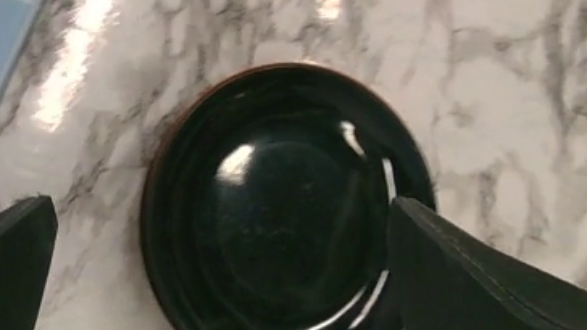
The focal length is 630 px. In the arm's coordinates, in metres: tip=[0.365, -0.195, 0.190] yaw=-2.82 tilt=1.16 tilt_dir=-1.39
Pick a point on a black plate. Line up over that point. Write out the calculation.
Black plate: pixel (271, 182)
Spot straight below the gripper: (124, 258)
Gap right in the picture ~ 0.067 m
Gap up in the picture ~ 0.037 m
Picture right, in the arm's axes = (cos(yaw), sin(yaw)) = (cos(-2.82), sin(-2.82)) = (-0.949, -0.316)
Picture up, in the arm's axes = (-sin(yaw), cos(yaw)) = (0.316, -0.949)
Move = gap right * picture right + gap up * picture up = 0.067 * (-0.949, -0.316) + 0.037 * (0.316, -0.949) = (-0.052, -0.056) m
Target = tip + move = (0.365, -0.195) + (-0.052, -0.056) = (0.313, -0.251) m
Length of the move = sqrt((-0.052)**2 + (-0.056)**2) = 0.076 m
Lined up before the move (within 0.02 m)? 0.076 >= 0.02, so no
